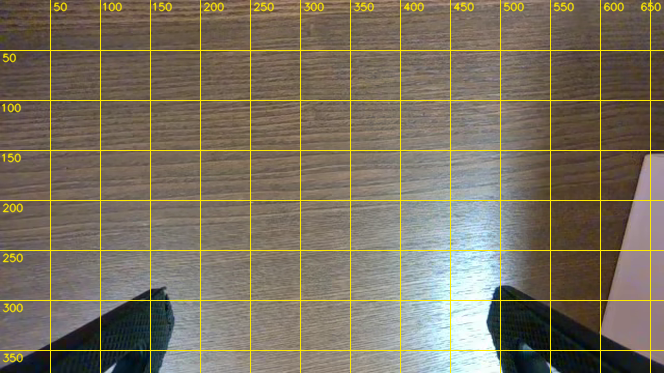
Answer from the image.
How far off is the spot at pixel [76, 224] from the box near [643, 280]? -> 0.329 meters
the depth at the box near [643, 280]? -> 0.202 meters
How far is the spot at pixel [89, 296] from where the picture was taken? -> 0.189 meters
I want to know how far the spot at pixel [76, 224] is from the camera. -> 0.179 meters
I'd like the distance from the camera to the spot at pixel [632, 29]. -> 0.188 meters
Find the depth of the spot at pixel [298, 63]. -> 0.172 meters
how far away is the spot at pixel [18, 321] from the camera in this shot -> 0.188 meters
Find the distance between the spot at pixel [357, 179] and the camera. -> 0.190 meters
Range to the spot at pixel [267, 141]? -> 0.180 meters
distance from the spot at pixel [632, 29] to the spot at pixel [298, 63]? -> 0.189 meters
